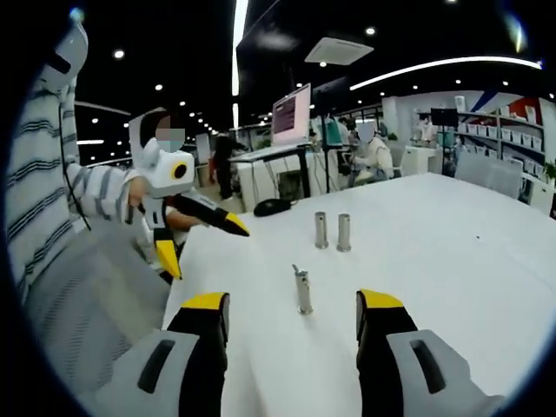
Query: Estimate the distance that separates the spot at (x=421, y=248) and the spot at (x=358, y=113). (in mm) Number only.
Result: 6044
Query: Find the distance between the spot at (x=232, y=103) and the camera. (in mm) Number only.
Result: 4522
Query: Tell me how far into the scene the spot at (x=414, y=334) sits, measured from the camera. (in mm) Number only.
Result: 51
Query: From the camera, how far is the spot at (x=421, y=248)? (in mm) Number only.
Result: 264
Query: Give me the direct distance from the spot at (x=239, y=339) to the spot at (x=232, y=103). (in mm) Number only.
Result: 5668
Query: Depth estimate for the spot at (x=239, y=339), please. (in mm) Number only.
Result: 170
